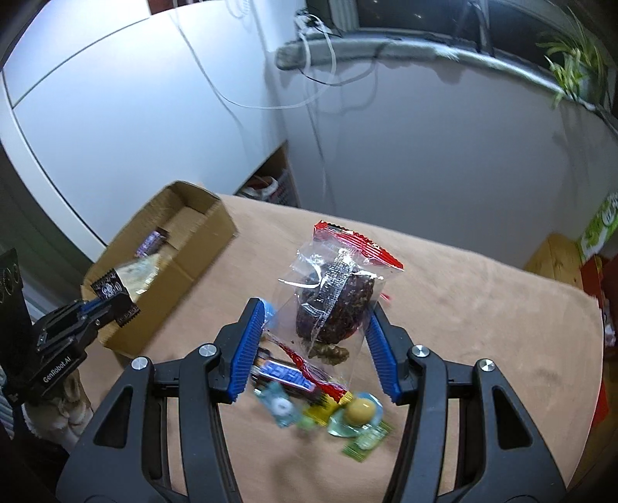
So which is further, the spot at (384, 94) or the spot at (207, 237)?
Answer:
The spot at (384, 94), I'd say.
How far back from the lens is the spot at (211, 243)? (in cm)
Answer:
Close to 29.7 cm.
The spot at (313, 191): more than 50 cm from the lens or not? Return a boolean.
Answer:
true
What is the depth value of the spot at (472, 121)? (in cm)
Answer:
The depth is 42.5 cm.
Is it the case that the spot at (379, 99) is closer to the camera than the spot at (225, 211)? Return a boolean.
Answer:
false
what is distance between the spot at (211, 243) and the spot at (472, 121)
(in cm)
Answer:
About 62.1 cm apart.
